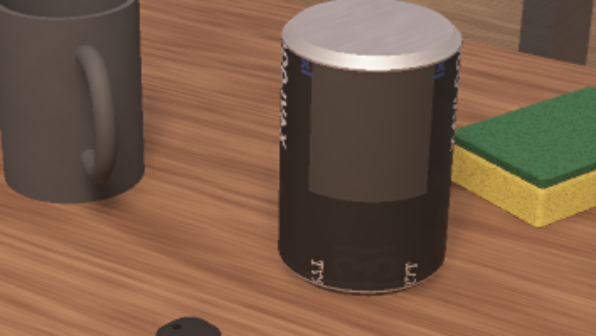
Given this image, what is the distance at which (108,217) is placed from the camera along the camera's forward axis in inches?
27.24

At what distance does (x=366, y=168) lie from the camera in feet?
1.975

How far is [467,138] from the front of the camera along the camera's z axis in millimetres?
713

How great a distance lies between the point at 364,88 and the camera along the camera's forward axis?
586 mm

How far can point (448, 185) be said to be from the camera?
633 mm

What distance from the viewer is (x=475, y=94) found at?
2.718ft

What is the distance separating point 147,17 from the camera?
927mm

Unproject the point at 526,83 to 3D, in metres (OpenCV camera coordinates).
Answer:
(0.128, -0.048, 0.845)

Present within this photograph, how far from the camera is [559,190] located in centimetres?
68.6

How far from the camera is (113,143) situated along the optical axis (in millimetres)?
656
